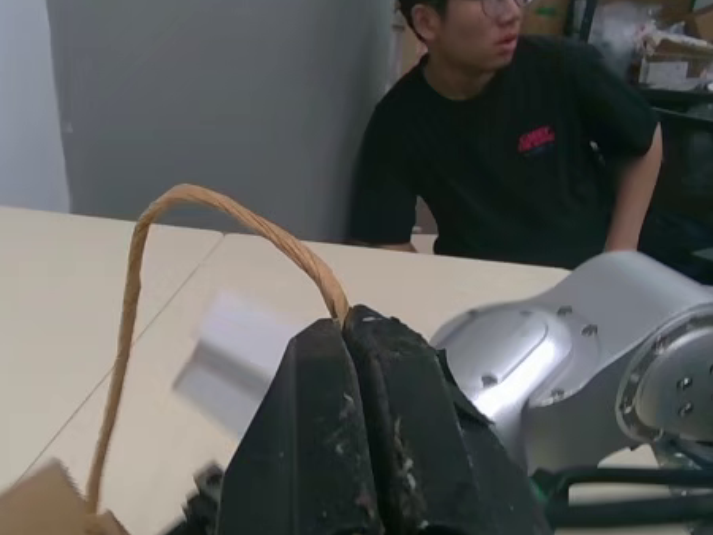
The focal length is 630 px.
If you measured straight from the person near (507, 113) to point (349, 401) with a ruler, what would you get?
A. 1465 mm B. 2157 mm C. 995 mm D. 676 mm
C. 995 mm

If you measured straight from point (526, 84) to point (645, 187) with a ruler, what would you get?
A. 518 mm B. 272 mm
B. 272 mm

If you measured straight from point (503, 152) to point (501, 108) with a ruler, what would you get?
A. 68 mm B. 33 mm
A. 68 mm

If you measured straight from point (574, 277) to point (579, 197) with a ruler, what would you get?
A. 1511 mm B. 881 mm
B. 881 mm

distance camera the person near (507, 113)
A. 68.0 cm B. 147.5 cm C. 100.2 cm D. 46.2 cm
C. 100.2 cm

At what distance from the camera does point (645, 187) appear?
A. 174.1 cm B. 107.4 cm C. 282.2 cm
B. 107.4 cm

